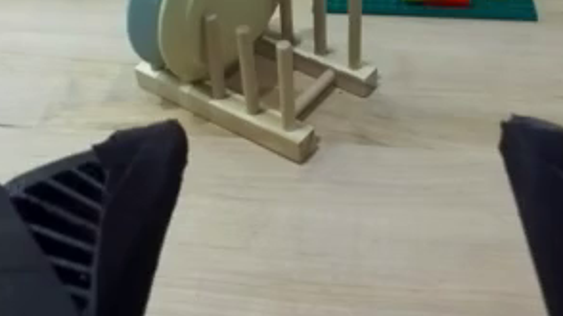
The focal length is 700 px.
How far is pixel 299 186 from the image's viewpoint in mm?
383

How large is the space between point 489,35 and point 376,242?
0.194m

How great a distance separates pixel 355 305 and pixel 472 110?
0.153 meters

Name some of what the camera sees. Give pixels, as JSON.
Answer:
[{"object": "rack", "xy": [274, 104]}]

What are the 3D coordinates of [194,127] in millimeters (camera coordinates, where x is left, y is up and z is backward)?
(51, 19, -420)

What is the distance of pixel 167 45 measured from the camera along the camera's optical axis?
376 mm

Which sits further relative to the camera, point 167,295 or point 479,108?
point 479,108

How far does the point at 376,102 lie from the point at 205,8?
0.121 meters

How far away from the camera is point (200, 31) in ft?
1.259

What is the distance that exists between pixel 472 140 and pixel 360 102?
0.235ft

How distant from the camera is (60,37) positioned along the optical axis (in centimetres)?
49.2

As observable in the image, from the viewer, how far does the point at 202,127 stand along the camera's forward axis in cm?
42.0

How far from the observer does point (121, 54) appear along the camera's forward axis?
18.68 inches

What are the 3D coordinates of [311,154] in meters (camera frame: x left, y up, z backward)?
(-0.017, 0.003, -0.397)

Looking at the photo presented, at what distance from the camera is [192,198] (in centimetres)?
38.2

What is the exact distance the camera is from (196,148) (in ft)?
1.336
